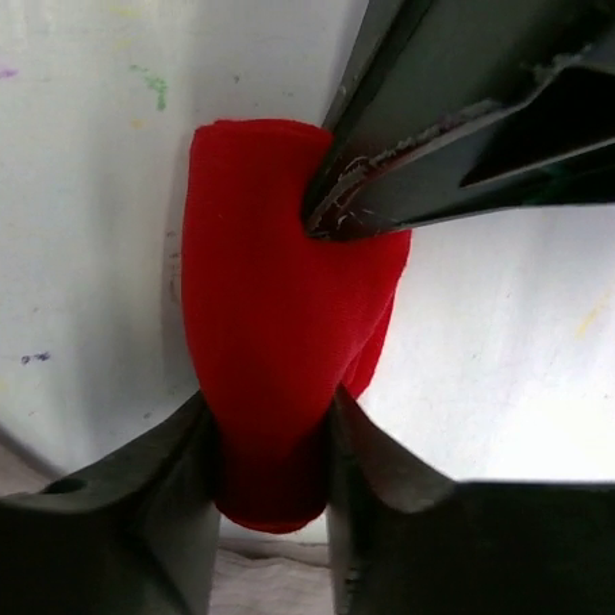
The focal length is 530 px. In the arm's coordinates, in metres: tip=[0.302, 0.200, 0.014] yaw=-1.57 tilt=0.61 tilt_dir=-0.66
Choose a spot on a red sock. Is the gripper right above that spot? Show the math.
Red sock: pixel (257, 365)
Where the gripper would land: (265, 376)
Error right in the picture ≈ -0.015 m
Error up in the picture ≈ 0.024 m
Picture right, in the arm's axes = (cos(yaw), sin(yaw)) = (cos(-1.57), sin(-1.57)) = (0.001, -1.000)
Picture up, in the arm's axes = (-sin(yaw), cos(yaw)) = (1.000, 0.001)
Move = error right × picture right + error up × picture up = -0.015 × (0.001, -1.000) + 0.024 × (1.000, 0.001) = (0.024, 0.015) m
New position = tip + move = (0.302, 0.200) + (0.024, 0.015) = (0.326, 0.215) m
Distance to move = √(0.024² + 0.015²) = 0.028 m
Lined up (within 0.02 m)? 0.028 ≥ 0.02, so no
